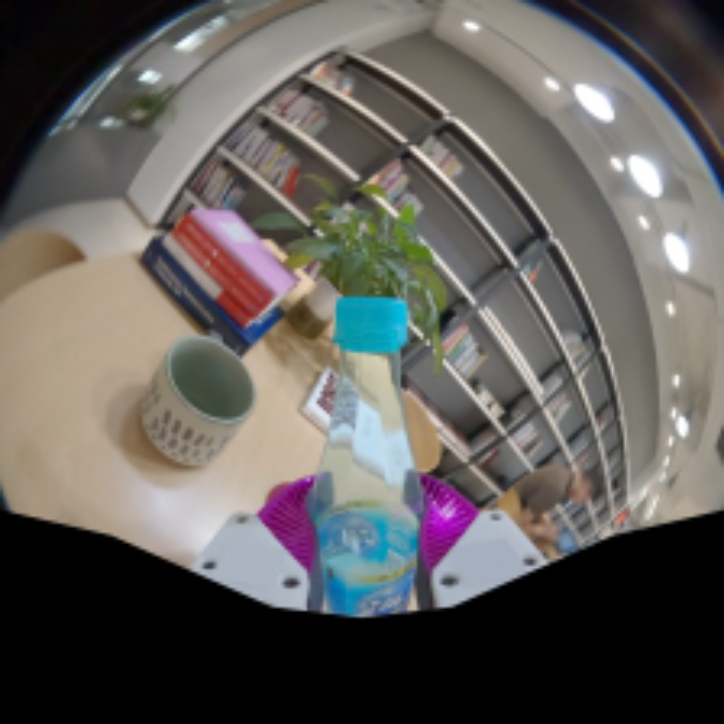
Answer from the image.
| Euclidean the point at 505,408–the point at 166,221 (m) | 3.43 |
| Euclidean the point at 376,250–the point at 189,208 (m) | 2.25 |
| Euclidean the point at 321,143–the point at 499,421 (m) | 2.73 |
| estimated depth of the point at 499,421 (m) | 2.29 |
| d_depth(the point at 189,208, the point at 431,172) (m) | 0.26 |
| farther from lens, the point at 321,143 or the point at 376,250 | point at 321,143 |
